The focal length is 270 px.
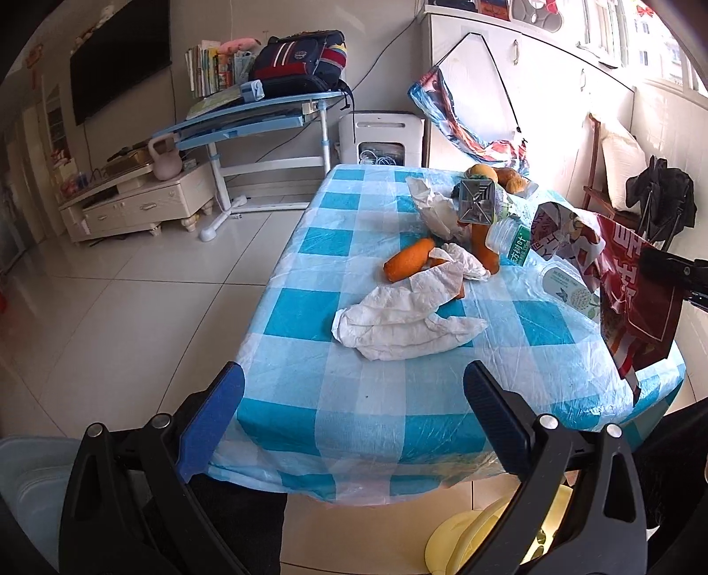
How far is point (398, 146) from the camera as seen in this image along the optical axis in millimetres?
1077

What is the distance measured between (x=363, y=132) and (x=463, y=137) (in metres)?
0.423

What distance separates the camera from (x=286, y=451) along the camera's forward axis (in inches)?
6.95

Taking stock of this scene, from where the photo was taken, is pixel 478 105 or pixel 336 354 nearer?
pixel 336 354

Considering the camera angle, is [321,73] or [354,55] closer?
[321,73]

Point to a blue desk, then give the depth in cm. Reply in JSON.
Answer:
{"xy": [257, 120], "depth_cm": 84.1}

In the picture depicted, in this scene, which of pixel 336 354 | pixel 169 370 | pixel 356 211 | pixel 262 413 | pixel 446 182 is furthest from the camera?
pixel 169 370

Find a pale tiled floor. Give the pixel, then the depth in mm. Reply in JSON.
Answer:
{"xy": [146, 283], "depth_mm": 990}

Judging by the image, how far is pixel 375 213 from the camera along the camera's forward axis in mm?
370

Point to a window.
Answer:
(655, 44)

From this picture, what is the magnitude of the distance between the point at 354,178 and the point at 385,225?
0.573ft

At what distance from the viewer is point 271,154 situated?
1.313 meters

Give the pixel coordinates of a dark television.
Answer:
[120,58]

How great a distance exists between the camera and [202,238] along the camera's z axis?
47.35 inches

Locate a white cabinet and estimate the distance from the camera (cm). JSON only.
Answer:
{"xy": [142, 204], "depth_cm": 116.1}

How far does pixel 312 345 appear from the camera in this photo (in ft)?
0.679

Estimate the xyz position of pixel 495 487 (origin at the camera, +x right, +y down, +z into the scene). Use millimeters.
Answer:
(304, 427, 402)

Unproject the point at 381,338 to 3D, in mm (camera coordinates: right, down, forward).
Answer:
(22, 39, 206)

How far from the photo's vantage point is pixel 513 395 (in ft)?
0.260

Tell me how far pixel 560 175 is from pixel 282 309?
4.878 ft

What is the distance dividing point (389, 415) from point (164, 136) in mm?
1417

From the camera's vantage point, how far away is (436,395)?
0.169m
